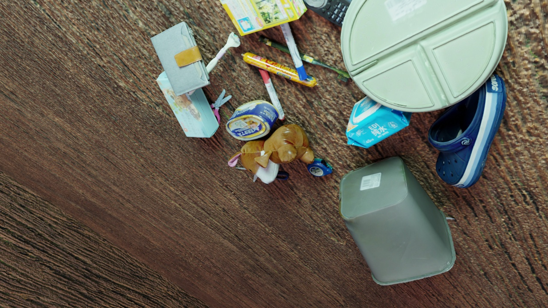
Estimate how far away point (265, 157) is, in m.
0.863
